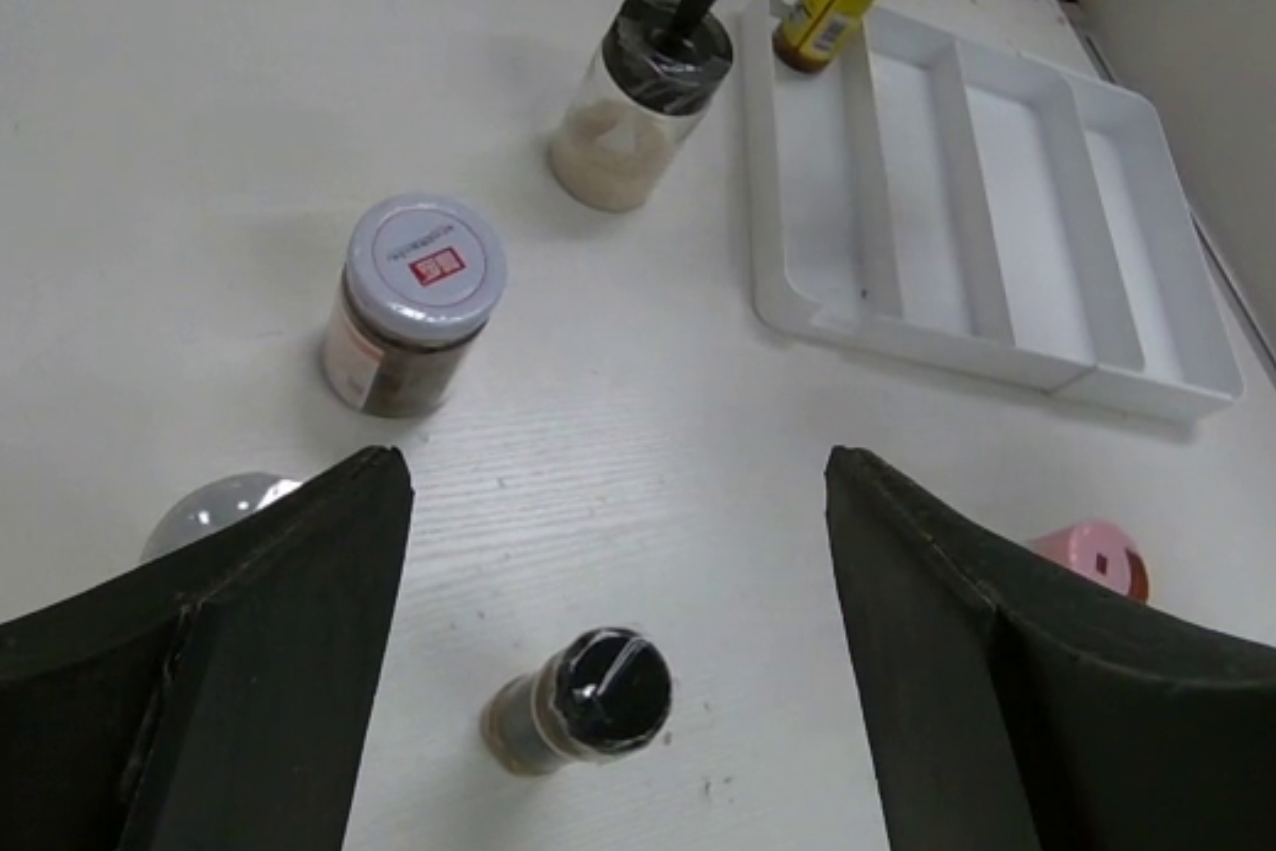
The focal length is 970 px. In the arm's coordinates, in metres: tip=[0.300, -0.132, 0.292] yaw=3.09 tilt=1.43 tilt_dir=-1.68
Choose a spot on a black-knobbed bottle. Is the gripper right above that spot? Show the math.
Black-knobbed bottle: at (647, 97)
Where the gripper would land: (366, 742)
Error right in the image ≈ 0.078 m
Error up in the image ≈ 0.279 m
Image right, in the arm's axes = (cos(yaw), sin(yaw)) = (cos(3.09), sin(3.09)) = (-0.999, 0.052)
Image up, in the arm's axes = (-sin(yaw), cos(yaw)) = (-0.052, -0.999)
Move = error right × image right + error up × image up = 0.078 × (-0.999, 0.052) + 0.279 × (-0.052, -0.999) = (-0.092, -0.275) m
Target = tip + move = (0.300, -0.132) + (-0.092, -0.275) = (0.208, -0.407) m
Distance to move = √((-0.092)² + (-0.275)²) = 0.290 m
Lined up (within 0.02 m)? 0.290 ≥ 0.02, so no
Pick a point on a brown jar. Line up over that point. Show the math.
Brown jar: at (414, 303)
Where the gripper would land: (366, 742)
Error right in the image ≈ -0.015 m (as if seen from straight overhead; perspective puts the point's pixel right of the landing spot)
Error up in the image ≈ 0.139 m
Image right, in the arm's axes = (cos(yaw), sin(yaw)) = (cos(3.09), sin(3.09)) = (-0.999, 0.052)
Image up, in the arm's axes = (-sin(yaw), cos(yaw)) = (-0.052, -0.999)
Move = error right × image right + error up × image up = -0.015 × (-0.999, 0.052) + 0.139 × (-0.052, -0.999) = (0.008, -0.140) m
Target = tip + move = (0.300, -0.132) + (0.008, -0.140) = (0.308, -0.272) m
Distance to move = √(0.008² + (-0.140)²) = 0.140 m
Lined up before moving (within 0.02 m)? 0.140 ≥ 0.02, so no
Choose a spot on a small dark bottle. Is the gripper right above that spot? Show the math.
Small dark bottle: at (581, 699)
Where the gripper would land: (366, 742)
Error right in the image ≈ 0.053 m
Error up in the image ≈ 0.001 m
Image right, in the arm's axes = (cos(yaw), sin(yaw)) = (cos(3.09), sin(3.09)) = (-0.999, 0.052)
Image up, in the arm's axes = (-sin(yaw), cos(yaw)) = (-0.052, -0.999)
Move = error right × image right + error up × image up = 0.053 × (-0.999, 0.052) + 0.001 × (-0.052, -0.999) = (-0.053, 0.002) m
Target = tip + move = (0.300, -0.132) + (-0.053, 0.002) = (0.247, -0.130) m
Distance to move = √((-0.053)² + 0.002²) = 0.053 m
Lined up (within 0.02 m)? 0.053 ≥ 0.02, so no
